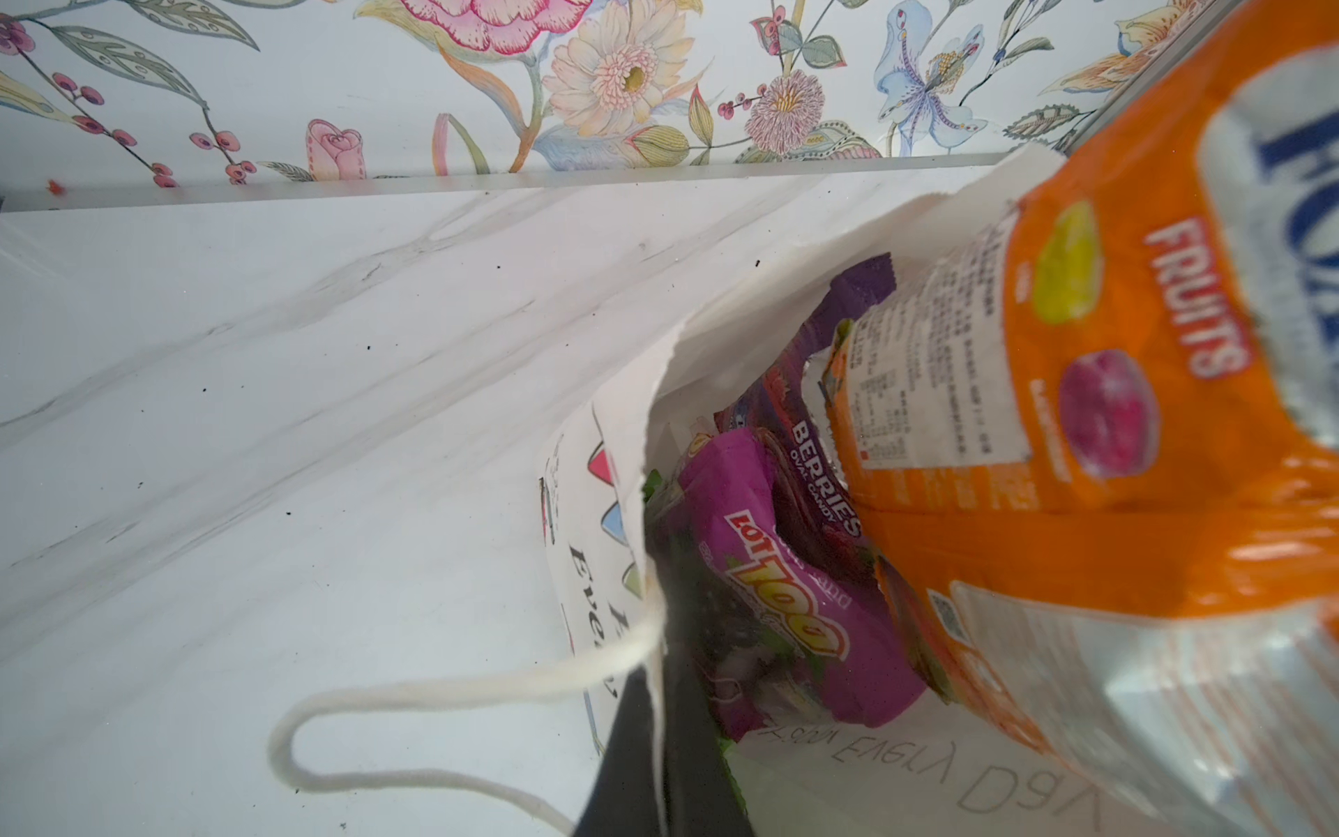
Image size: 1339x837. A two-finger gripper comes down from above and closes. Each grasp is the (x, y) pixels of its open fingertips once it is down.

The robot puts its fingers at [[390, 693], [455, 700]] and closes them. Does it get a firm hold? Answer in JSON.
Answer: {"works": false, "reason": "too_narrow"}

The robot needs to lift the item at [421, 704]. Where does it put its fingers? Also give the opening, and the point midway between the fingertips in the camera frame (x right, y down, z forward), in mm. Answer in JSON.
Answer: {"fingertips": [[416, 742], [425, 651]], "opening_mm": 46, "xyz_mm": [-149, 166, 288]}

